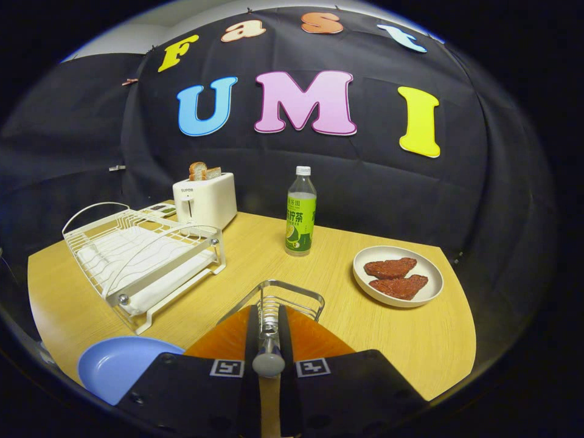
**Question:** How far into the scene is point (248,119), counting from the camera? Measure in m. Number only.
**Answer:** 0.626

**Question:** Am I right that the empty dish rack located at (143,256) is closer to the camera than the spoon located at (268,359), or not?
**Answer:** nope

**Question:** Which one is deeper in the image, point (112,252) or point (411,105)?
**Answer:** point (411,105)

